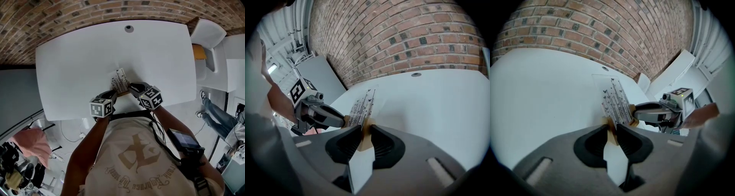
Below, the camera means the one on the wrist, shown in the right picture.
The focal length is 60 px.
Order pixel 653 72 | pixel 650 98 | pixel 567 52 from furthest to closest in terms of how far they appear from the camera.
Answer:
pixel 650 98 → pixel 653 72 → pixel 567 52

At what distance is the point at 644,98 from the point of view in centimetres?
52.7

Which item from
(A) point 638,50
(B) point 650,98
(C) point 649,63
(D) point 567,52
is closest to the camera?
(D) point 567,52

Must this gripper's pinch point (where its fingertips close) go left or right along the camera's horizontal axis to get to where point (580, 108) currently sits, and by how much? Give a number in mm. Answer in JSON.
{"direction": "left", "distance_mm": 91}

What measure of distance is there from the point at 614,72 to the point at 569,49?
1.221 ft

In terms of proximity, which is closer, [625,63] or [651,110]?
[651,110]

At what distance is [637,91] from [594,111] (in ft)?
1.539

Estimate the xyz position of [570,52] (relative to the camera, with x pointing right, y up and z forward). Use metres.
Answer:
(-0.277, 0.299, 0.273)

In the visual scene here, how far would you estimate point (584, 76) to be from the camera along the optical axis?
0.224 meters

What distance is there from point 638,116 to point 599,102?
123 millimetres

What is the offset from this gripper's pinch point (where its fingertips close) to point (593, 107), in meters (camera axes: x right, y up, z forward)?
(-0.062, 0.022, 0.053)

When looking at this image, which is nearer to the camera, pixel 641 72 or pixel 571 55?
pixel 571 55

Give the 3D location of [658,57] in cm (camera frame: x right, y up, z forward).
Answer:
(65.0, 54.7, 58.8)

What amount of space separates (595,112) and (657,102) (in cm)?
21.1

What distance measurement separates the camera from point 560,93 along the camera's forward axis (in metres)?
0.127

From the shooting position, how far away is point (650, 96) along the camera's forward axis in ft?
3.318

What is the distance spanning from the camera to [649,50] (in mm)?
460

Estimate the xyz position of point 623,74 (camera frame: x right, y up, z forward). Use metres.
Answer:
(0.120, 0.237, 0.590)

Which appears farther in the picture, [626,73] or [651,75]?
[651,75]

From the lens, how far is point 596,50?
34.5cm

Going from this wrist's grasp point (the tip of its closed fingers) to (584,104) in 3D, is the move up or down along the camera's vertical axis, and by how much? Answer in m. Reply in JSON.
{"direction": "up", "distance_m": 0.032}

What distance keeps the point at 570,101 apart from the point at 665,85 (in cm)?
128.6

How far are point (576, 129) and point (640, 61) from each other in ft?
2.538

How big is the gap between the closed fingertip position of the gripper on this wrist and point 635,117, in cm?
6.6

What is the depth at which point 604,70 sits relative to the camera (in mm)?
378

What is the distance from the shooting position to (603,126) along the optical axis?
0.335 ft

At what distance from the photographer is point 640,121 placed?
25.5cm
